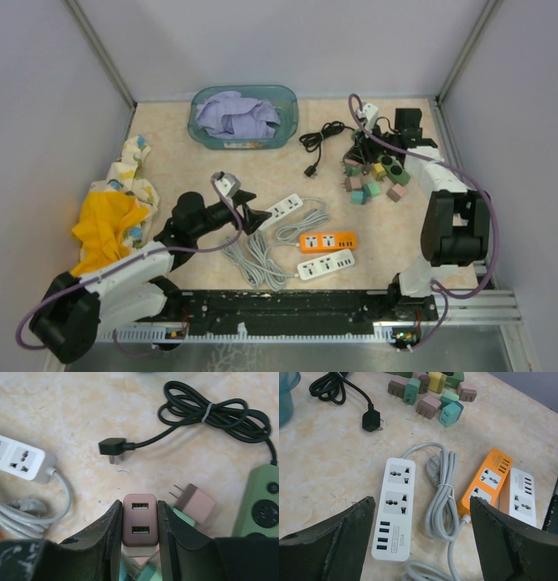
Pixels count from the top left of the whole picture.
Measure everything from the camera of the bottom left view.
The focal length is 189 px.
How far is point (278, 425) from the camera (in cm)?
29.2
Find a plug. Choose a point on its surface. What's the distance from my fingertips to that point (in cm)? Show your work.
Where the fingertips would meet: at (143, 503), depth: about 14.9 cm
Plug: at (139, 526), depth: about 12.5 cm
Ahead = object depth - fingertip depth = 12.5 - 14.9 = -2.4 cm
Right of the fingertips: about -0.1 cm
Down from the fingertips: about 1.2 cm
Straight-line distance = sqrt(ahead^2 + right^2 + down^2) = sqrt((-2.4)^2 + (-0.1)^2 + 1.2^2) = 2.7 cm
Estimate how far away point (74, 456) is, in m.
0.304
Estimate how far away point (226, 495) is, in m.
0.277
